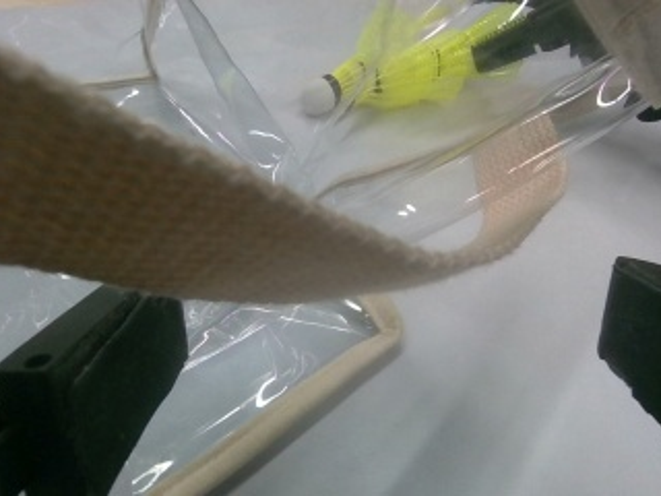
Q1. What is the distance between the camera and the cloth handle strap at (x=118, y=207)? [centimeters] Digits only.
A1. 3.6

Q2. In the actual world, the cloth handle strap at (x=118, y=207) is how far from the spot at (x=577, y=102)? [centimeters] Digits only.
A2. 12.7

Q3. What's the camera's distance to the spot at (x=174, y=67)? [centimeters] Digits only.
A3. 31.5

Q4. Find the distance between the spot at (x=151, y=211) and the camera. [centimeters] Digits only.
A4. 3.7

